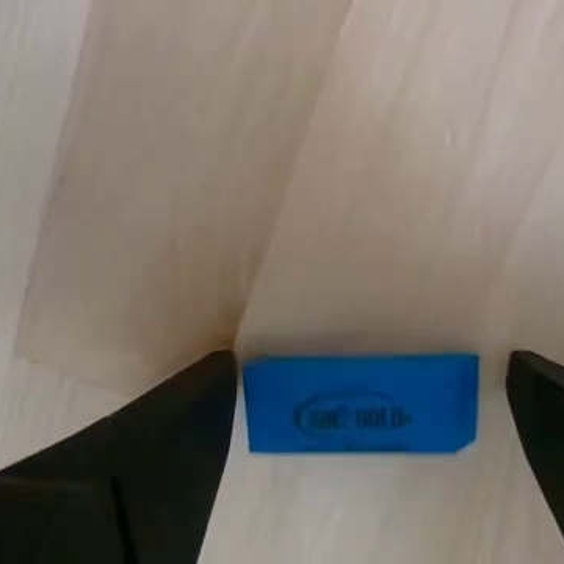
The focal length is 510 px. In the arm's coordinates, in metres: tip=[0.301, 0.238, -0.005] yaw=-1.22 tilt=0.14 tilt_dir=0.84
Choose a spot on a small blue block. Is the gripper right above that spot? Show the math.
Small blue block: at (329, 404)
Going straight down, the gripper lands at: (369, 370)
Gap right in the picture ≈ -0.007 m
Gap up in the picture ≈ -0.006 m
Picture right, in the arm's axes = (cos(yaw), sin(yaw)) = (cos(-1.22), sin(-1.22)) = (0.344, -0.939)
Picture up, in the arm's axes = (-sin(yaw), cos(yaw)) = (0.939, 0.344)
Move = gap right × picture right + gap up × picture up = -0.007 × (0.344, -0.939) + (-0.006) × (0.939, 0.344) = (-0.008, 0.005) m
Target = tip + move = (0.301, 0.238) + (-0.008, 0.005) = (0.293, 0.243) m
Length of the move = √((-0.008)² + 0.005²) = 0.009 m
Lined up (within 0.02 m)? 0.009 < 0.02, so yes
